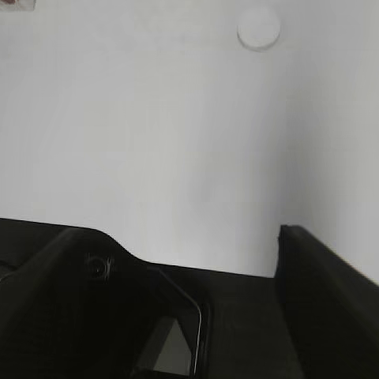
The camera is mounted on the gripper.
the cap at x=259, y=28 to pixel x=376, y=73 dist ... 114 mm
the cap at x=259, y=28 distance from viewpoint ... 364 mm
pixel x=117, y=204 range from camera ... 366 mm
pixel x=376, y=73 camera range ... 350 mm
